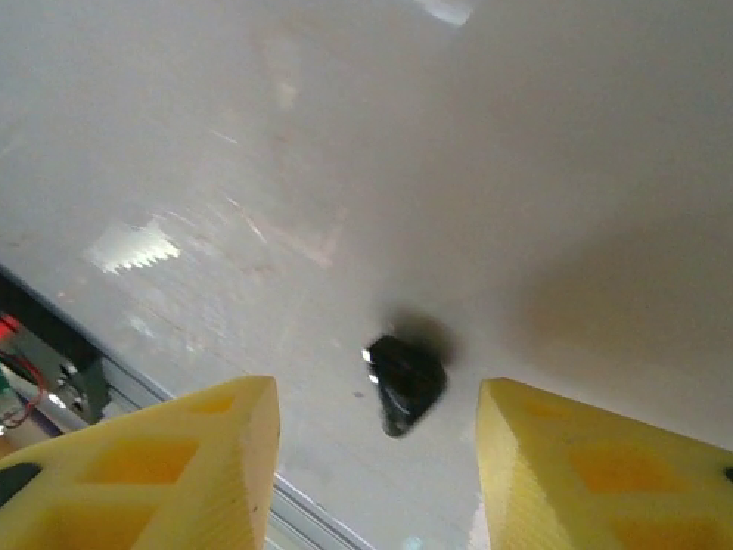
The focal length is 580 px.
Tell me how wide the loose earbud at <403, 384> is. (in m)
0.013 m
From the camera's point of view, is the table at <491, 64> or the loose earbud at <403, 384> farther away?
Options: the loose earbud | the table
the loose earbud
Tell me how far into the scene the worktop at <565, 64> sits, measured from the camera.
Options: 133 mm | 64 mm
64 mm
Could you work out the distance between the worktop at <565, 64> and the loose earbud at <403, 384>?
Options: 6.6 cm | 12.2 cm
6.6 cm
